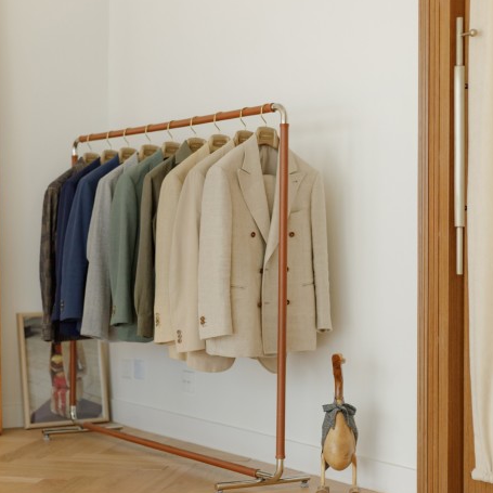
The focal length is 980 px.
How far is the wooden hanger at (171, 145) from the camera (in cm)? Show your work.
Opposite edges: (172, 121), (169, 157)
Real size ≈ 15.7 cm
Apparent size = √((172 - 169)² + (157 - 121)²) = 36 px
Depth = focal length × real size / apparent size = 980 × 15.7 / 36 = 427.4 cm
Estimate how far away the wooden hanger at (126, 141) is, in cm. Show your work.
Opposite edges: (125, 128), (129, 158)
Real size ≈ 14.1 cm
Apparent size = √((129 - 125)² + (158 - 128)²) = 30 px
Depth = focal length × real size / apparent size = 980 × 14.1 / 30 = 460.6 cm
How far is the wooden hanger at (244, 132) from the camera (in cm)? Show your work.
Opposite edges: (246, 107), (240, 144)
Real size ≈ 14.7 cm
Apparent size = √((246 - 240)² + (144 - 107)²) = 37 px
Depth = focal length × real size / apparent size = 980 × 14.7 / 37 = 389.4 cm
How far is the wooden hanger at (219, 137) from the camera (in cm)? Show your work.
Opposite edges: (214, 113), (218, 149)
Real size ≈ 14.9 cm
Apparent size = √((218 - 214)² + (149 - 113)²) = 36 px
Depth = focal length × real size / apparent size = 980 × 14.9 / 36 = 405.6 cm
